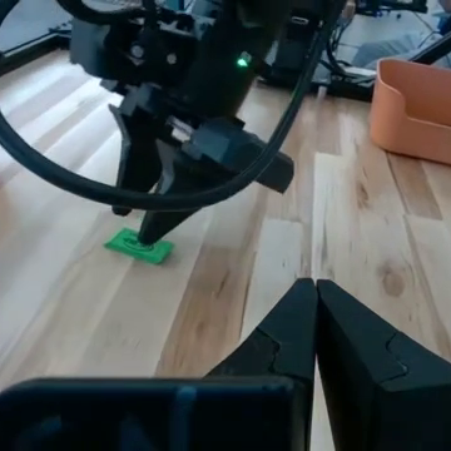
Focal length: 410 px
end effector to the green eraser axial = 18 cm
